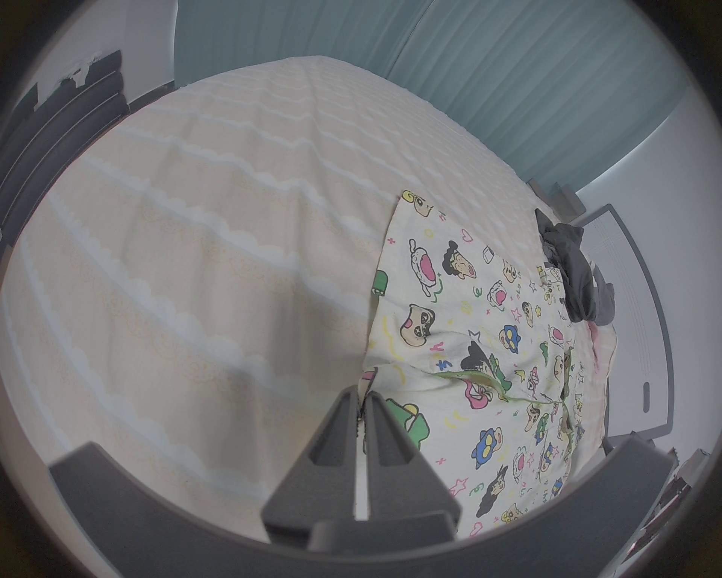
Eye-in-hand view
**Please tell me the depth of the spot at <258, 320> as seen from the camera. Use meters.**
Measured from the camera, the spot at <258, 320> is 0.121 meters away.

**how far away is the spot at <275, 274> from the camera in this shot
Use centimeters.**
The spot at <275, 274> sits 13.7 centimeters from the camera.

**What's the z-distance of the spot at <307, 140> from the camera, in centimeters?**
The estimated depth of the spot at <307, 140> from the camera is 21.4 centimeters.

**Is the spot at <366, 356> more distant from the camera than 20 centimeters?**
no

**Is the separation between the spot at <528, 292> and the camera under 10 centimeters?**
no

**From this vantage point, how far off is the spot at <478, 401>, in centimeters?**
The spot at <478, 401> sits 14.2 centimeters from the camera.

